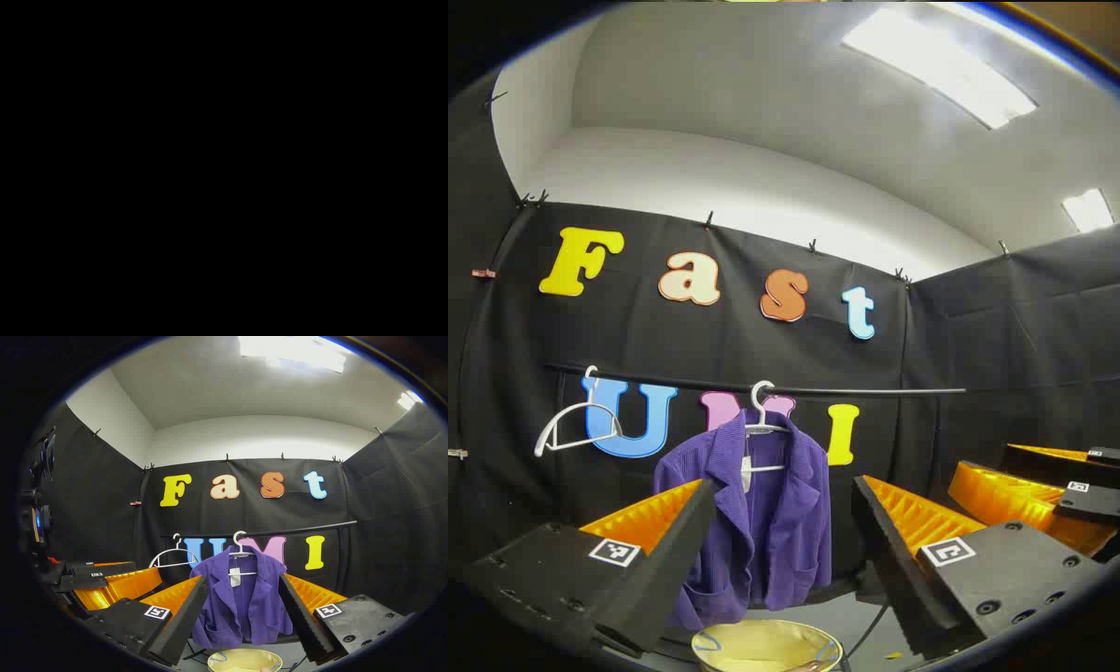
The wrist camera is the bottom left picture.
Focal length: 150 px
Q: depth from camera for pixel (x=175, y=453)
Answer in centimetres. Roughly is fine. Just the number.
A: 190
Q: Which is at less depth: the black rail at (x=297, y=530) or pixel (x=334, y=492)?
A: black rail at (x=297, y=530)
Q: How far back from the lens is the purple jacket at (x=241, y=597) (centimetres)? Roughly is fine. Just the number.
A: 48
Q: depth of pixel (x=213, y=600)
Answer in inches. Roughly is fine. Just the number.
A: 17
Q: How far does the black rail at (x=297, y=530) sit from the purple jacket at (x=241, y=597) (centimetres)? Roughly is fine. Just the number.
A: 38
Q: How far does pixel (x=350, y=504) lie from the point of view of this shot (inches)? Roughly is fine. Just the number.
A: 37
